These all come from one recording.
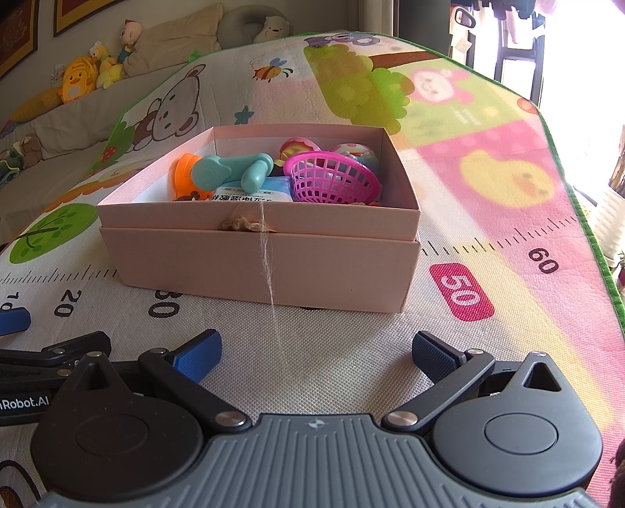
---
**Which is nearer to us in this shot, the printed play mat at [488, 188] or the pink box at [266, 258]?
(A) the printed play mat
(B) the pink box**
B

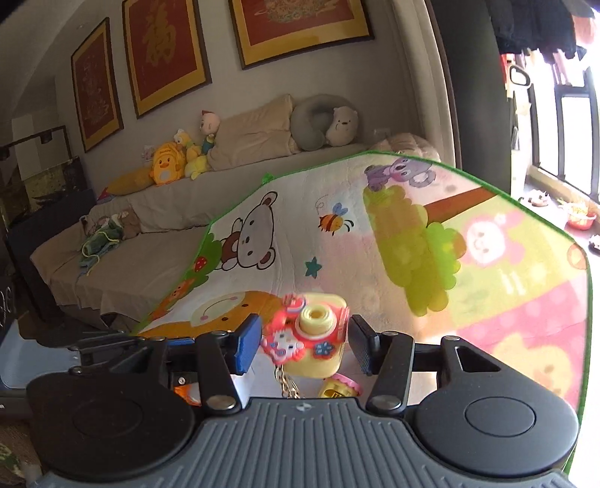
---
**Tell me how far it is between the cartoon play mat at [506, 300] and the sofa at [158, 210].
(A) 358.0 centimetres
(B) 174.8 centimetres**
B

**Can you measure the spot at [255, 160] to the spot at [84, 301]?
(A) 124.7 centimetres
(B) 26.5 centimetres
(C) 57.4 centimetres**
A

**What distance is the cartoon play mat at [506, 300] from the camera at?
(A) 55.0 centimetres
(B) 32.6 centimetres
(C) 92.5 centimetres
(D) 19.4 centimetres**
B

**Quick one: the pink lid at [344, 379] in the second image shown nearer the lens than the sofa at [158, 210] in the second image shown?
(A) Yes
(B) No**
A

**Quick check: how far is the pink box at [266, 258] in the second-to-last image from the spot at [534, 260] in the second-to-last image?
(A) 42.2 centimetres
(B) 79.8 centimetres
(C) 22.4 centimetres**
C

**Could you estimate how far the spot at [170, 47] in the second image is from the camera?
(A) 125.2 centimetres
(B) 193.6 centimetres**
A

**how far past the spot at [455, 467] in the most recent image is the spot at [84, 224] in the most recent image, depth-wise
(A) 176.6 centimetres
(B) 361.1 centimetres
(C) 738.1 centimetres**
A

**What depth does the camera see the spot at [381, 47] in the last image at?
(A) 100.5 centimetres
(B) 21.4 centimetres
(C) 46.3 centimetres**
A

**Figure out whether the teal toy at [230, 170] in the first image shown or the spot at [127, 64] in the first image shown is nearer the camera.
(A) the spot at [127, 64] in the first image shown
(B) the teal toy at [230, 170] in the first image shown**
B

